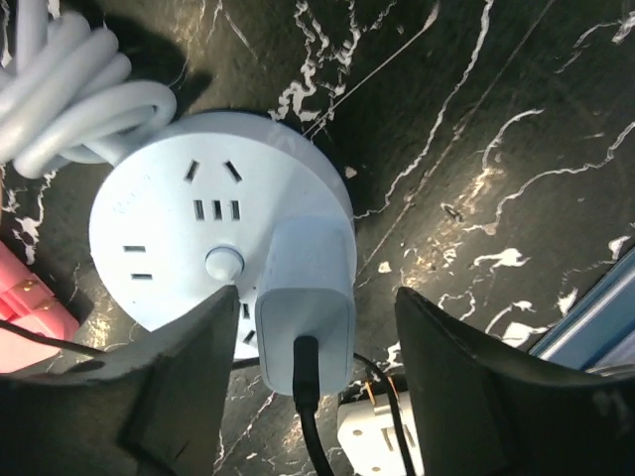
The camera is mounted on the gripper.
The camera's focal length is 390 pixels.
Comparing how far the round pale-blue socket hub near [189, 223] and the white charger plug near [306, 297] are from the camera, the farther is the round pale-blue socket hub.
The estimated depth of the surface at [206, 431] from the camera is 11 centimetres.
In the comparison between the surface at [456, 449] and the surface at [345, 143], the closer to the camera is the surface at [456, 449].
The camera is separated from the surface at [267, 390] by 22 centimetres.
